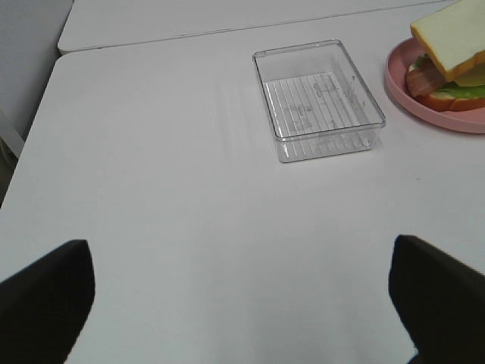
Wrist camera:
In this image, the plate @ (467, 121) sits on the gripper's right.
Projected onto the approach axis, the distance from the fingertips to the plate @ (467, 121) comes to 34.6 cm.
